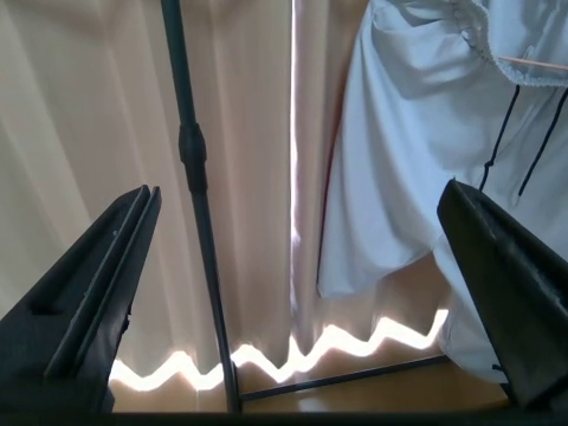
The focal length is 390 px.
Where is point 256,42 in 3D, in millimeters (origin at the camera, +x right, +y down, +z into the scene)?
(-43, -262, 591)

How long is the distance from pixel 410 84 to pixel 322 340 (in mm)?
783

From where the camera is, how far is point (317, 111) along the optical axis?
65.2 cm

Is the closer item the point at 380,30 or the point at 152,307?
the point at 380,30

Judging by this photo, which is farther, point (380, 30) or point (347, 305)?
point (347, 305)

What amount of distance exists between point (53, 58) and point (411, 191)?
0.579m

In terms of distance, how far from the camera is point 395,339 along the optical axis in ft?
3.780

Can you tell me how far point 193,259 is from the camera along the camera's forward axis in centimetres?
81.4

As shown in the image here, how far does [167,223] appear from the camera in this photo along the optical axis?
76.8cm

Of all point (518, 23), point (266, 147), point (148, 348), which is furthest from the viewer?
point (148, 348)

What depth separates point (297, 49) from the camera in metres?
0.582

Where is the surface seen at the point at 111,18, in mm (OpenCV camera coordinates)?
(-239, -270, 525)

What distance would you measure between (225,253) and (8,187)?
0.416m

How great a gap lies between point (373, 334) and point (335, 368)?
15.1 cm

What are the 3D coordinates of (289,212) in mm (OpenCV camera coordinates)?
(9, -2, 783)

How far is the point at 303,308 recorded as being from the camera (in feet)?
3.250

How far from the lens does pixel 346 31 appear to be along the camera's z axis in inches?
23.60

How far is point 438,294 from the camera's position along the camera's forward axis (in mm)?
1020

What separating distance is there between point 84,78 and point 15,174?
225mm

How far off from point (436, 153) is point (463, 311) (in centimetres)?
31.3

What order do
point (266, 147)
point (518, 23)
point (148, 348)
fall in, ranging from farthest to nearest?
point (148, 348)
point (266, 147)
point (518, 23)

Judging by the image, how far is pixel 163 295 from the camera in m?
0.912
